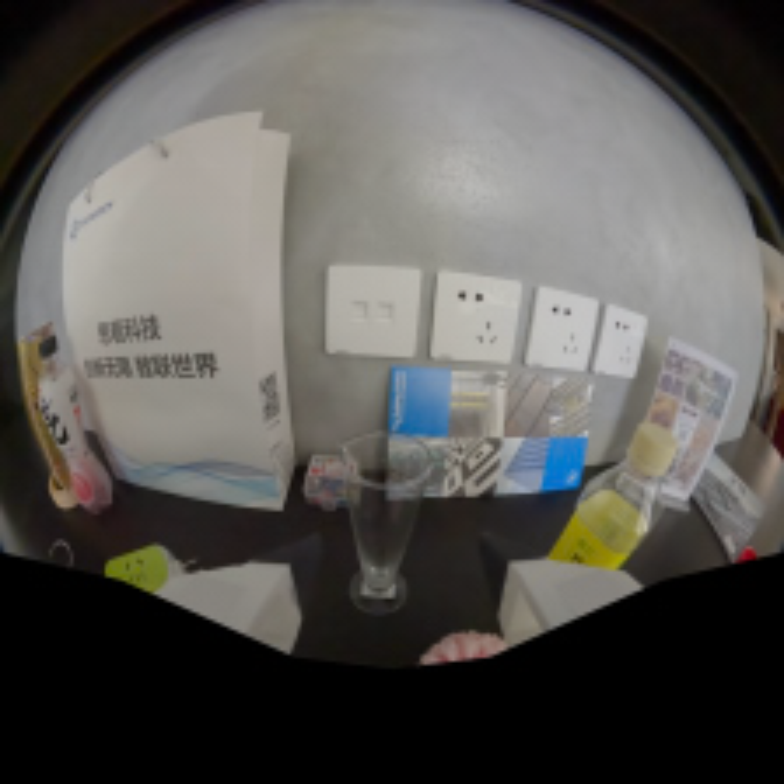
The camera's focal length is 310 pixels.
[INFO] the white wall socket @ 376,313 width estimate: 8.5 cm.
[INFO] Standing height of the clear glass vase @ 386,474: 14.1 cm.
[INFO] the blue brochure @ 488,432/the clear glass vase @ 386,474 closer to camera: The clear glass vase.
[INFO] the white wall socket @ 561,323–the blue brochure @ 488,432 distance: 14.2 cm.
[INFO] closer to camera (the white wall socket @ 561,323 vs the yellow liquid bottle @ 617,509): The yellow liquid bottle.
